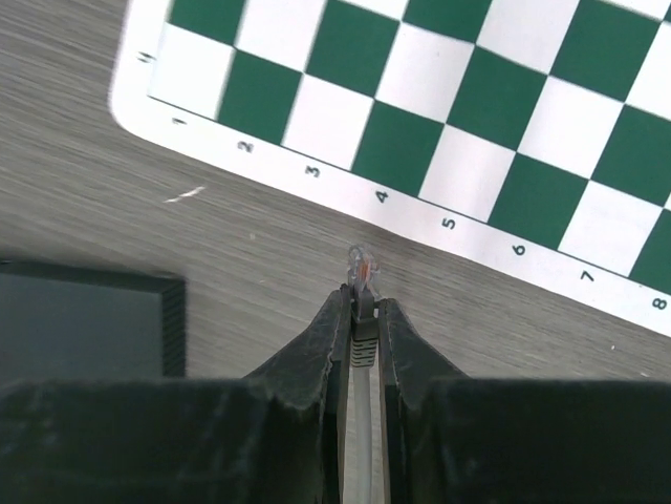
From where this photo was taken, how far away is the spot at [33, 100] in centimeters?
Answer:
About 25.5 centimetres.
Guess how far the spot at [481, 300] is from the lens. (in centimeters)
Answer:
About 22.8 centimetres from the camera.
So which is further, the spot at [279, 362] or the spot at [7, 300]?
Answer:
That's the spot at [7, 300].
